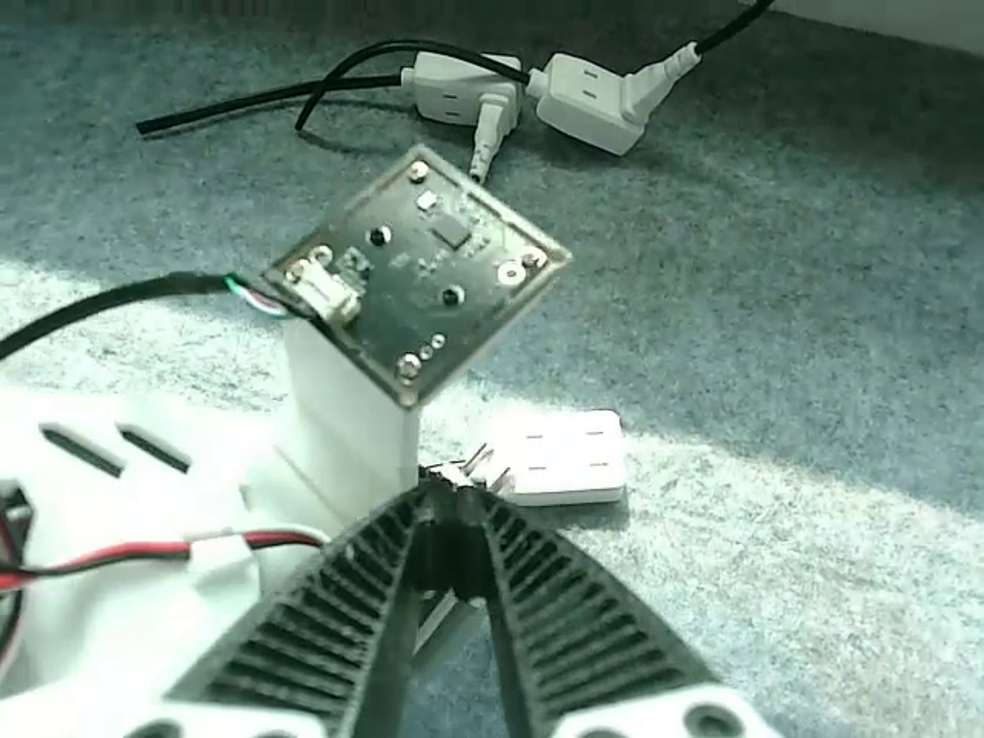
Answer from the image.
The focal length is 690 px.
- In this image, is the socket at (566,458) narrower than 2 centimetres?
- No
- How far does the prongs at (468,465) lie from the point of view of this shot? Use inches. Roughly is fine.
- Around 10 inches
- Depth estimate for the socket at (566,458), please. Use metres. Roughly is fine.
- Around 0.25 metres
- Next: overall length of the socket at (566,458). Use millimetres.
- Around 56 millimetres
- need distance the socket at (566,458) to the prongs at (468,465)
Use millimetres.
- Around 36 millimetres
